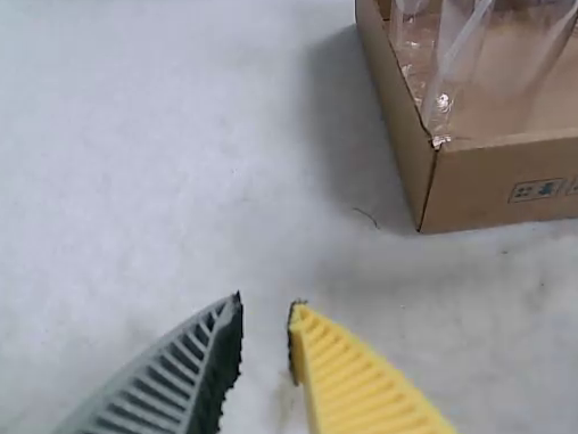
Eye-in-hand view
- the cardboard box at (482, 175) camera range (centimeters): 17.8
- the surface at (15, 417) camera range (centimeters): 17.5
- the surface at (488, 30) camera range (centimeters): 16.5
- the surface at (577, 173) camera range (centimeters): 18.2
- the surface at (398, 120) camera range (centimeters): 21.2
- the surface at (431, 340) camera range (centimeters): 18.1
